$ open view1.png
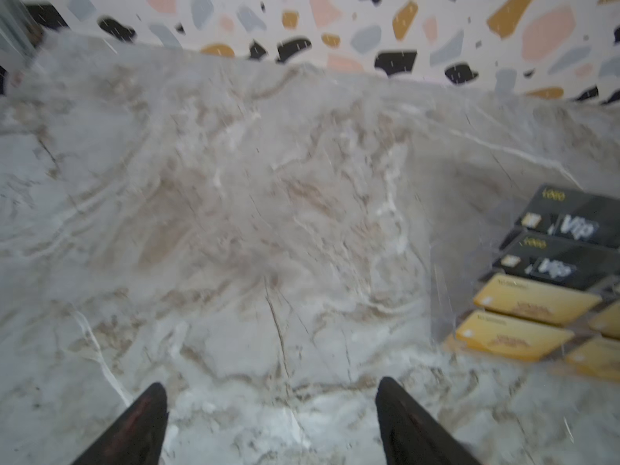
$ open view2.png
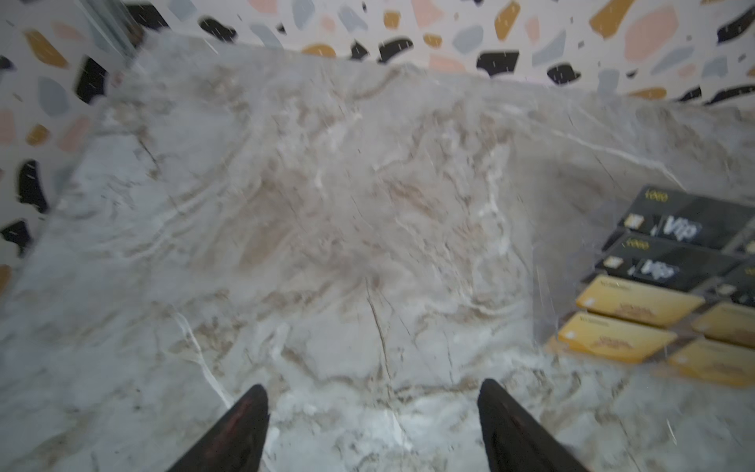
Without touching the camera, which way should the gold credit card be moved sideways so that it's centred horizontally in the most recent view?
left

